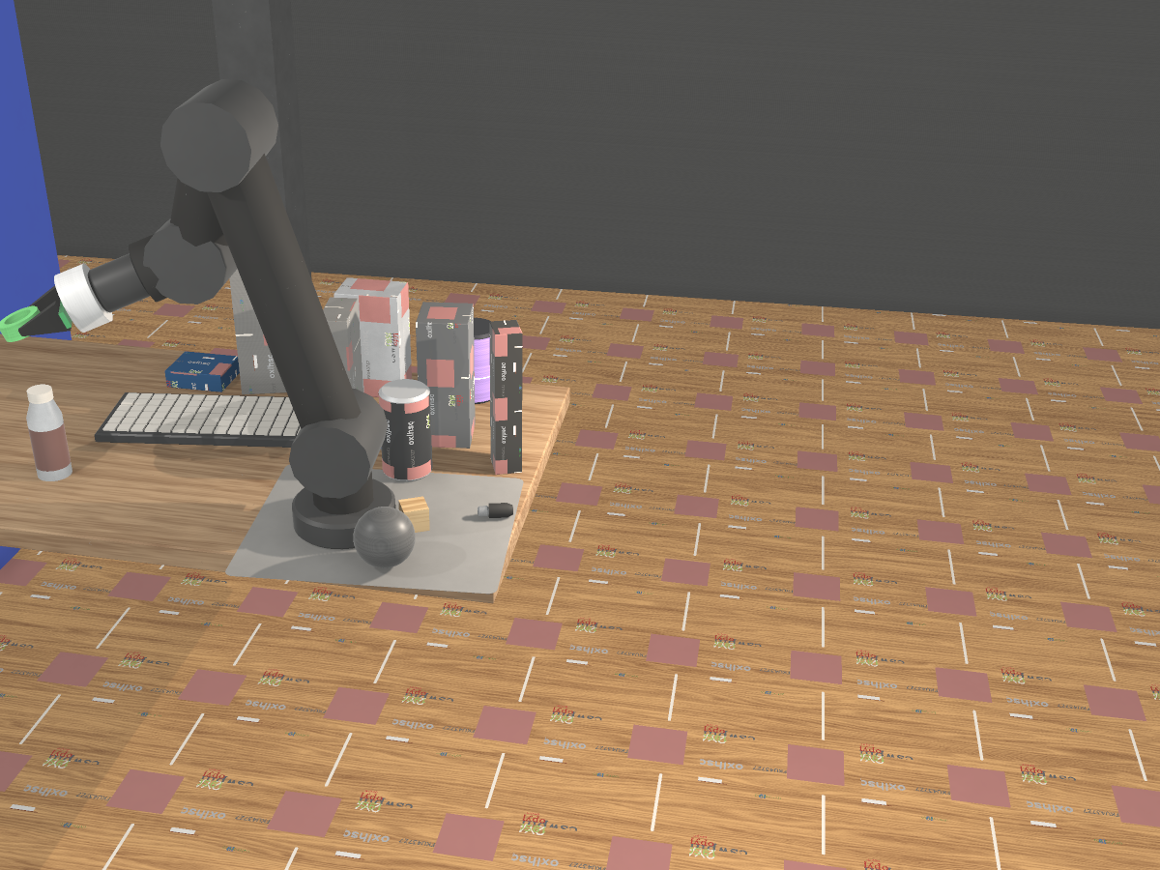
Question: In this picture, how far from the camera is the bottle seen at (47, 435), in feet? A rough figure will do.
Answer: Around 5 ft

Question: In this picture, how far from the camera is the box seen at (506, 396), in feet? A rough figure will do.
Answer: Around 6 ft

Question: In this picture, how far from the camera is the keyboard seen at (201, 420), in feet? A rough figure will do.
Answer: Around 6 ft

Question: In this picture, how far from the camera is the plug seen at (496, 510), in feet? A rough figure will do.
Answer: Around 5 ft

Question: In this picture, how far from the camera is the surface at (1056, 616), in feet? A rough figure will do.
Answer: Around 10 ft

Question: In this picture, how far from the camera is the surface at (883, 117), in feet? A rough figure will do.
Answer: Around 14 ft

